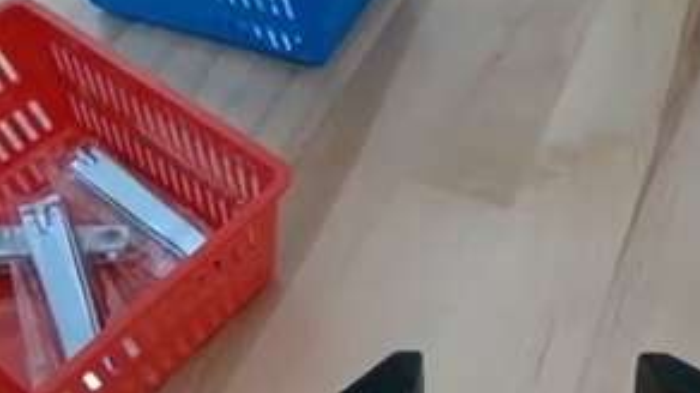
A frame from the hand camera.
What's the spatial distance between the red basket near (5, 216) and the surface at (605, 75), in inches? 10.1 in
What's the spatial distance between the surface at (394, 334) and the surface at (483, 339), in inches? 1.2 in
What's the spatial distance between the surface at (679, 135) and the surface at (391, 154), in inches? 4.8 in
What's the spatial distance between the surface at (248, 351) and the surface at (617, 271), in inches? 5.4 in
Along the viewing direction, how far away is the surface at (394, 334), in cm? 27.5 cm
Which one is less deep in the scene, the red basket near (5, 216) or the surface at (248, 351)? The surface at (248, 351)
